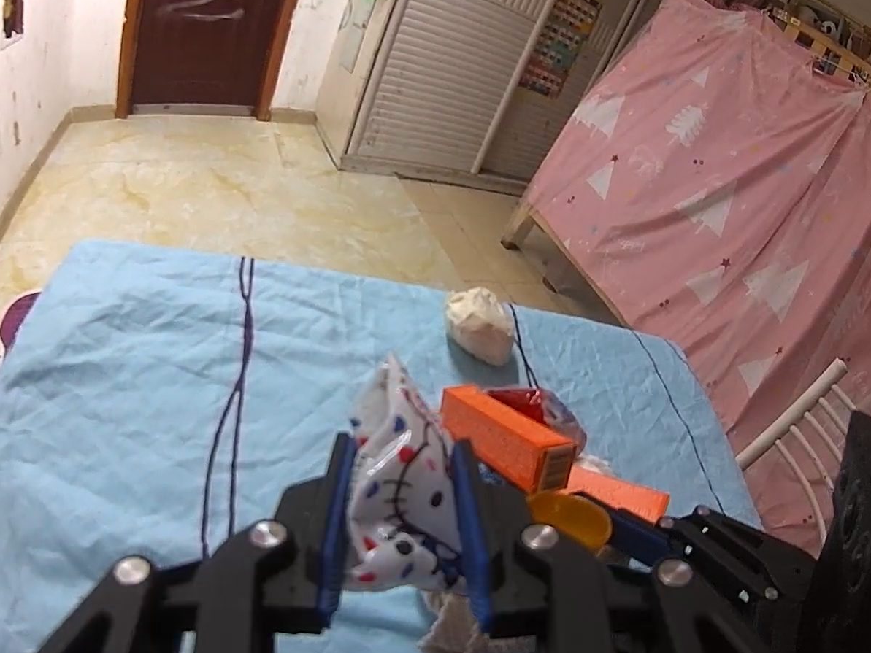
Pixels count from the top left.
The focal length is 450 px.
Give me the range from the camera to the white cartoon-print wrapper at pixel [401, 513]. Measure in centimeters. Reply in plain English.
The white cartoon-print wrapper at pixel [401, 513] is at a depth of 9.9 centimeters.
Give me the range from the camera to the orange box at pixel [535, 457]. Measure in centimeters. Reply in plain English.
The orange box at pixel [535, 457] is at a depth of 18.8 centimeters.
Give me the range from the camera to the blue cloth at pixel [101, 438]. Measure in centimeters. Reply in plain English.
The blue cloth at pixel [101, 438] is at a depth of 18.5 centimeters.
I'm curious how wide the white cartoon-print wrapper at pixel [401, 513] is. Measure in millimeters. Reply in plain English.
The breadth of the white cartoon-print wrapper at pixel [401, 513] is about 22 millimeters.
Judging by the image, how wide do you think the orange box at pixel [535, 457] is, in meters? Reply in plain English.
The true width of the orange box at pixel [535, 457] is 0.030 meters.
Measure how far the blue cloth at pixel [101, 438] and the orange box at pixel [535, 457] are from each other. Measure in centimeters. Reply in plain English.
The distance from the blue cloth at pixel [101, 438] to the orange box at pixel [535, 457] is 20.8 centimeters.
